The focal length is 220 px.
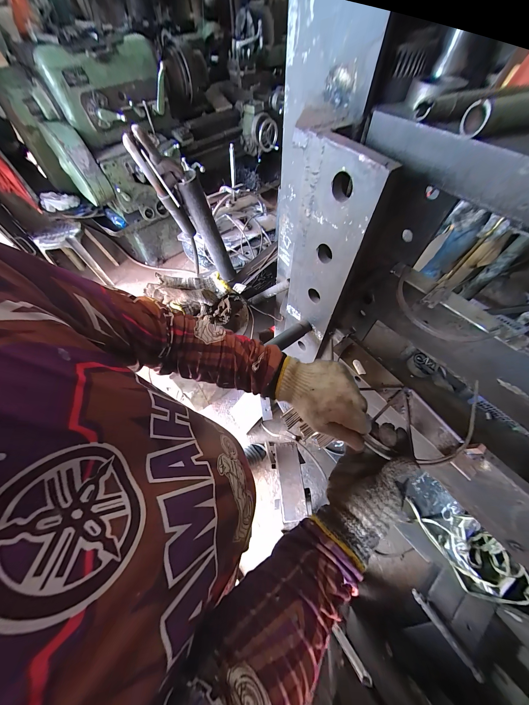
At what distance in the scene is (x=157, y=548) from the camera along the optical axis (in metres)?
0.16

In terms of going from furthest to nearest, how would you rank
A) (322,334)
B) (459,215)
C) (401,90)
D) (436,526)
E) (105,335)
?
1. (459,215)
2. (436,526)
3. (322,334)
4. (401,90)
5. (105,335)

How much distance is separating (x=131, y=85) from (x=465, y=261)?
218.1 centimetres

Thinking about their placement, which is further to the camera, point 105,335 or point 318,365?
point 318,365

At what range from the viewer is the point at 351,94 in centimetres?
29.3

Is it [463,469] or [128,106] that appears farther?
[128,106]

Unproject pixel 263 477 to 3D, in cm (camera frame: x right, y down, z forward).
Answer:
(-0.8, 64.2, 114.8)

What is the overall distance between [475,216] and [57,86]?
2244 mm

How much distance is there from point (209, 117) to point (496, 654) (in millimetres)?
3216

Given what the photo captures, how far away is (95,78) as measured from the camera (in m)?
1.19

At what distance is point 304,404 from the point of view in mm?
311

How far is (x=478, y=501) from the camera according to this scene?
0.41 metres

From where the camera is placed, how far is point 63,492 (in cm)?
14.0

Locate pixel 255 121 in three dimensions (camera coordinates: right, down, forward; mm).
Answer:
(-75, -1838, 1774)

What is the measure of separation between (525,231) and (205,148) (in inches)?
78.21

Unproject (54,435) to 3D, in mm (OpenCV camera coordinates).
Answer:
(-132, 52, 140)

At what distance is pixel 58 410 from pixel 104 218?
7.302 ft

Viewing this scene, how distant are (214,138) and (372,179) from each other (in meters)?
2.12

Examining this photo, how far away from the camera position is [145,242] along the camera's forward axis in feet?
6.05

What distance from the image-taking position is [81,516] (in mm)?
142

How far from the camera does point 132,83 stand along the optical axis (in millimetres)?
1363

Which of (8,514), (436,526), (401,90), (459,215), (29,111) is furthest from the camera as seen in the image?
(29,111)

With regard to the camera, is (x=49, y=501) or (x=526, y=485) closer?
(x=49, y=501)
